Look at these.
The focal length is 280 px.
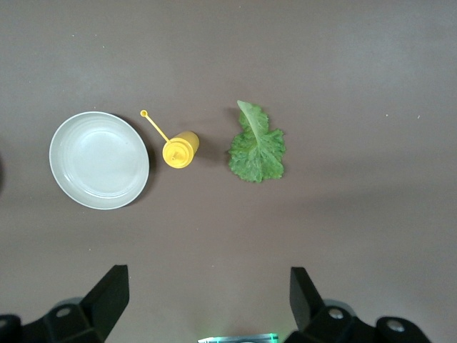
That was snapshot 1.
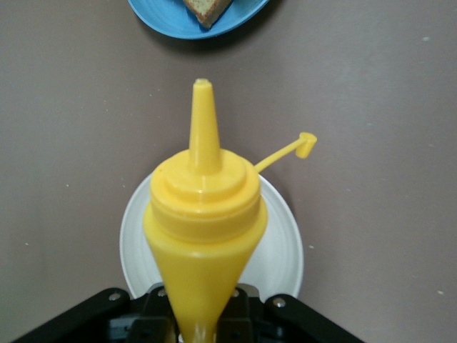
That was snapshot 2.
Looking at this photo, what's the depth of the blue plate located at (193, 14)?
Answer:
approximately 31.6 cm
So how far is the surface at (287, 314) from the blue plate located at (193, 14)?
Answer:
approximately 32.4 cm
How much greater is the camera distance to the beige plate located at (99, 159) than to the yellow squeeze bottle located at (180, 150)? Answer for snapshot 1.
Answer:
approximately 14.9 cm
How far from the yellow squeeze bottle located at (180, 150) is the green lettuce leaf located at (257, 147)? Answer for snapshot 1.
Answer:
approximately 18.0 cm
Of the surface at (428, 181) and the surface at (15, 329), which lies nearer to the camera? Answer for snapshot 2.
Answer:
the surface at (428, 181)
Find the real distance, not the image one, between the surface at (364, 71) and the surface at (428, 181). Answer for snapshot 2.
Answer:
approximately 12.0 cm
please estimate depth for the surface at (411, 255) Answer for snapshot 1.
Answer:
approximately 61.8 cm
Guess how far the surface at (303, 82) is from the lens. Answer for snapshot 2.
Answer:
approximately 28.5 cm
